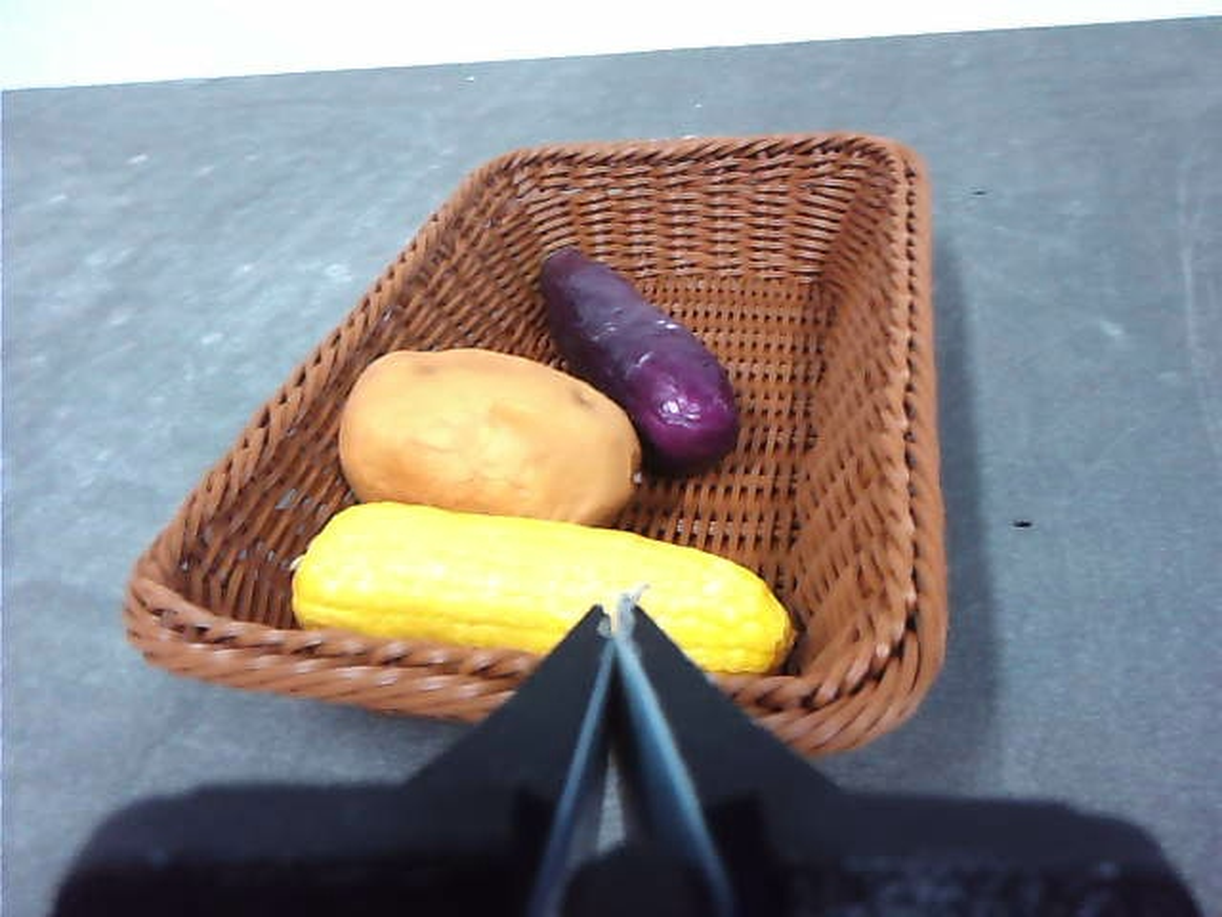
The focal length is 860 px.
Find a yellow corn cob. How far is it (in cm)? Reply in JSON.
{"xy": [392, 568], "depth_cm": 21.6}
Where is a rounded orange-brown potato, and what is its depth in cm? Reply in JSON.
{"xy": [472, 430], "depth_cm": 23.6}
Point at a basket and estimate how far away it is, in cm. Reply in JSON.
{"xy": [783, 247], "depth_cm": 38.0}
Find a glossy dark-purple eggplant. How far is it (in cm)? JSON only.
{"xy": [617, 342], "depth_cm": 28.6}
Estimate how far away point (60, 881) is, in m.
0.22
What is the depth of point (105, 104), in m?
0.74
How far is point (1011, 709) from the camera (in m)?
0.23
